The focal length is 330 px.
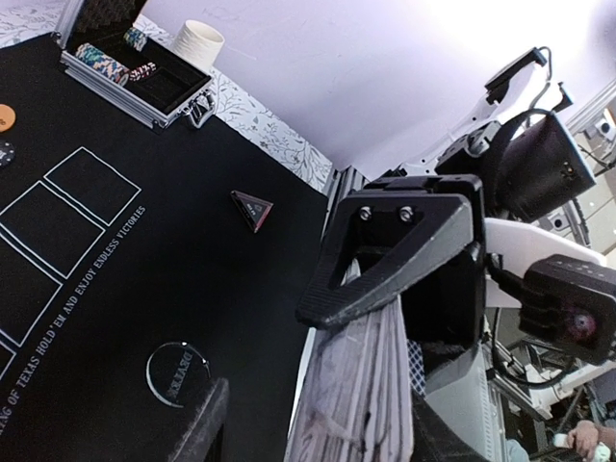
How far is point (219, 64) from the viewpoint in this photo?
0.72 m

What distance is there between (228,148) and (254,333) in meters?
0.30

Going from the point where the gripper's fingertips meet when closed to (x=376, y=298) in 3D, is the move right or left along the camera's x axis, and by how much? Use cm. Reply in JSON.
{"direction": "right", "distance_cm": 2.4}

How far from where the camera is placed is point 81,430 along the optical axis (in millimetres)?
174

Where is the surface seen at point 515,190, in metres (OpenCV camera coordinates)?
(0.133, -0.023, 0.177)

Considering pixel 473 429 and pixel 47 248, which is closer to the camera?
pixel 47 248

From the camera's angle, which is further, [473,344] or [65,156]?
[65,156]

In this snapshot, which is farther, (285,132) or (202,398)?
(285,132)

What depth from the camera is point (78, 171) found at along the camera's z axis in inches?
11.84

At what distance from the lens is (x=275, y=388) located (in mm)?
314

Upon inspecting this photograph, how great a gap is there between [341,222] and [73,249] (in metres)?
0.26

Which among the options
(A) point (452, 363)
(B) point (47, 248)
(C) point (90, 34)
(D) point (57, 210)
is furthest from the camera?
(C) point (90, 34)

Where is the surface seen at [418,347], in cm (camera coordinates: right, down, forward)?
(5.5, 5.9, 14.7)

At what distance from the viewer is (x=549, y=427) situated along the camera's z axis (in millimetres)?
1980

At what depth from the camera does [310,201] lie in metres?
0.57

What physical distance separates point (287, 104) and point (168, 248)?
53.1 cm

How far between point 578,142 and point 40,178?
1006mm

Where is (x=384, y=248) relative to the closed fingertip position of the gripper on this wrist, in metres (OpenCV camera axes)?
(0.036, -0.042, 0.054)

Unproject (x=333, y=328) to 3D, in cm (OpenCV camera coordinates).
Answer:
(0.9, 3.4, 10.6)

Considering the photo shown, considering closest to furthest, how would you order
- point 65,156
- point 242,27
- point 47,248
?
point 47,248 < point 65,156 < point 242,27

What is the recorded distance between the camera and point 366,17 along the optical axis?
598mm

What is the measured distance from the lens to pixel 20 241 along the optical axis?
0.719 ft

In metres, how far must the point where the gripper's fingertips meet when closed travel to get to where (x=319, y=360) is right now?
0.01

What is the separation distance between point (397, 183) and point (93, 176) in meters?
0.32

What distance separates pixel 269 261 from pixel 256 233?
0.04 meters

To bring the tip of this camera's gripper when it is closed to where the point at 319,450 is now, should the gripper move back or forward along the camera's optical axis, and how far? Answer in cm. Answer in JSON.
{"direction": "back", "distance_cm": 2.9}

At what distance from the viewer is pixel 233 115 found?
58.6cm
